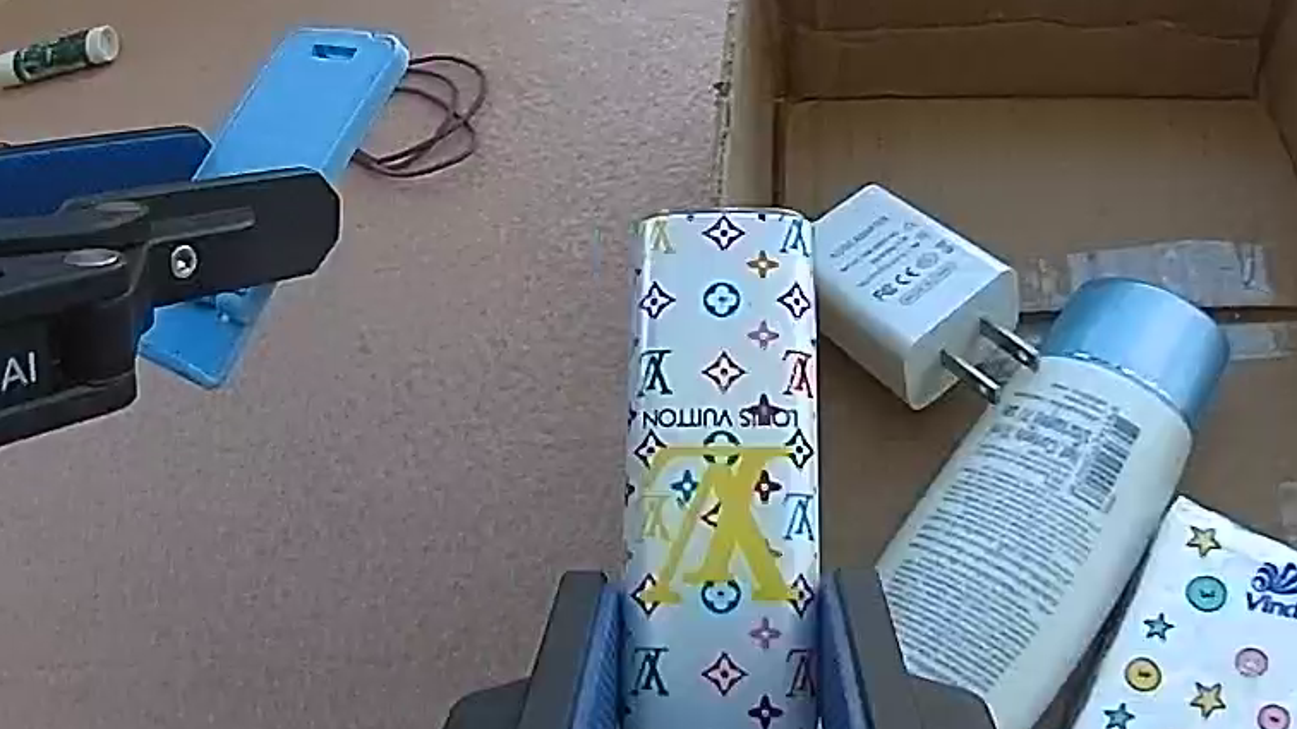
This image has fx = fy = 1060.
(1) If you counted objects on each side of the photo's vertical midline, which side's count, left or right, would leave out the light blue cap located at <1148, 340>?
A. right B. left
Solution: B. left
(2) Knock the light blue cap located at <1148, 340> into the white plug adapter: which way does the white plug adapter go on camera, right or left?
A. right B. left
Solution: B. left
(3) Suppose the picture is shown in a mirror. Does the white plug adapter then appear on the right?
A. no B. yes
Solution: A. no
